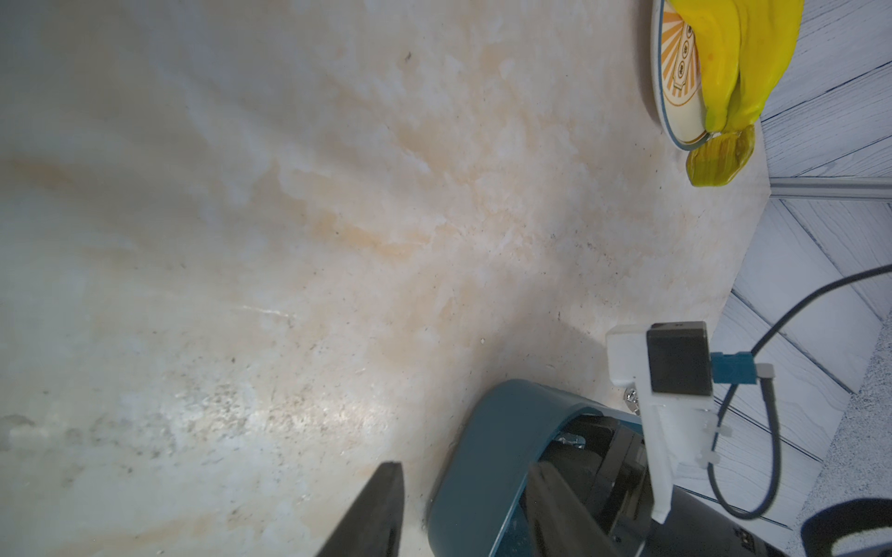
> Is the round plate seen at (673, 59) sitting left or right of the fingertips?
right
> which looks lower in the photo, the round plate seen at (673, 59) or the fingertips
the fingertips
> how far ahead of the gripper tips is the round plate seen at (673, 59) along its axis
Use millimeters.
256
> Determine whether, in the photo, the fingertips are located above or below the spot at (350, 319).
below
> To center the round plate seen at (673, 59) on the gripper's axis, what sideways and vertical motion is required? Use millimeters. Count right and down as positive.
186, -132
